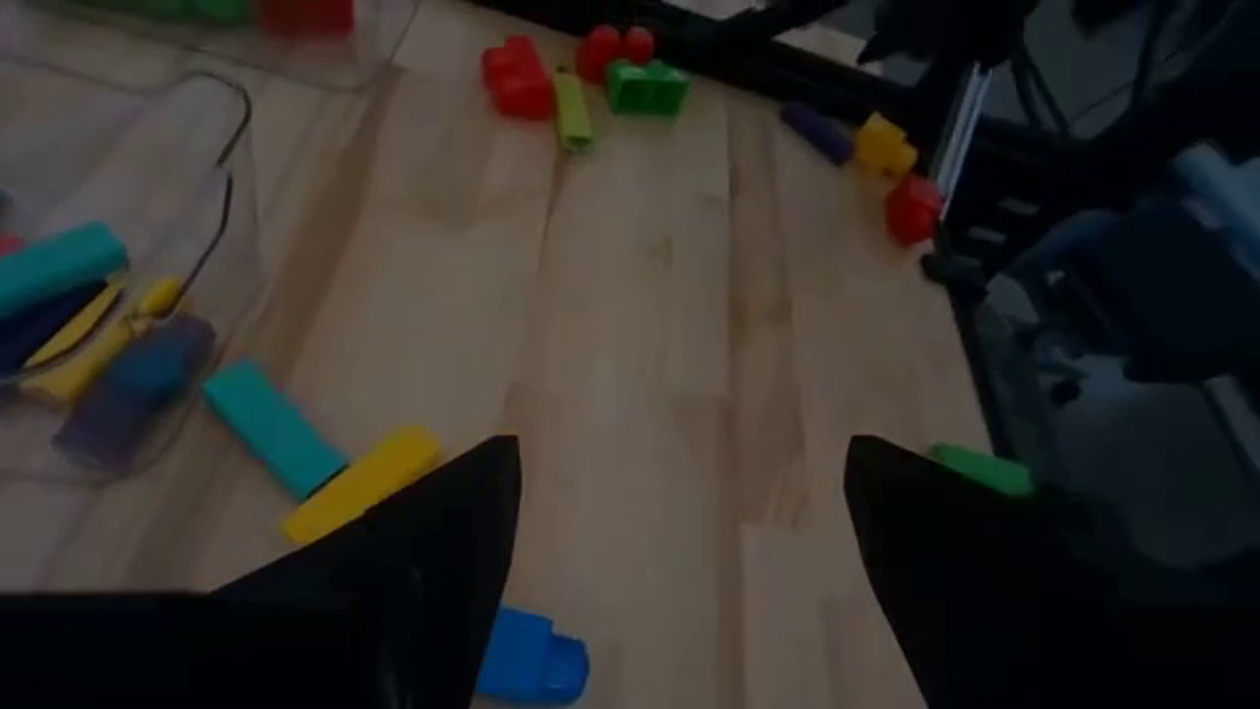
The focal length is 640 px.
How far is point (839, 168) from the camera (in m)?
0.585
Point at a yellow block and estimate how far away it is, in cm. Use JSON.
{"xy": [400, 459], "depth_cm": 30.4}
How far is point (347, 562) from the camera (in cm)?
6.4
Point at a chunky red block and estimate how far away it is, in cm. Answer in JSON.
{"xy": [514, 75], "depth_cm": 47.7}
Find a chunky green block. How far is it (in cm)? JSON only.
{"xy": [650, 87], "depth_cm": 52.0}
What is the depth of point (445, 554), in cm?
7.3
